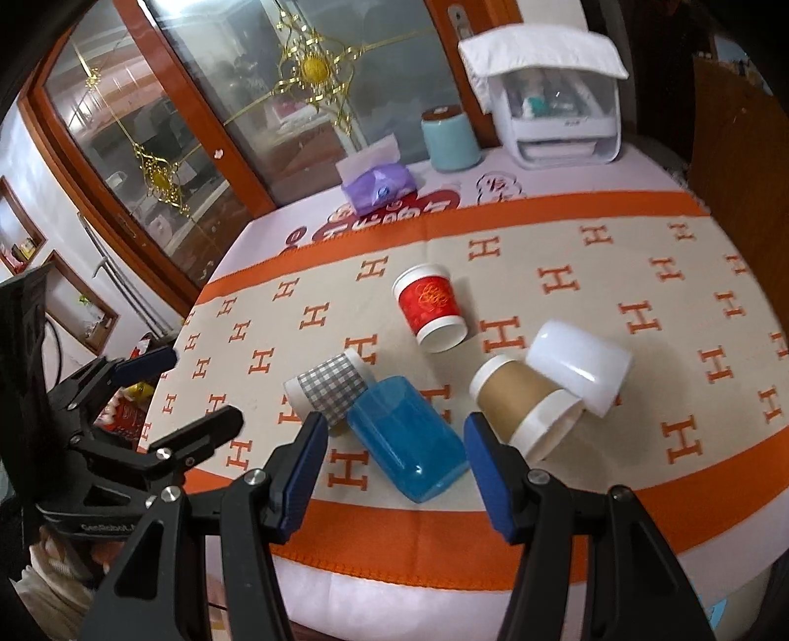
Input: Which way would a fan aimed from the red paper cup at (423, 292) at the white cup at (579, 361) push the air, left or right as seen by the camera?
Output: right
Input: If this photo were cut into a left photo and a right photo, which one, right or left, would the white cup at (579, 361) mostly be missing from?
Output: left
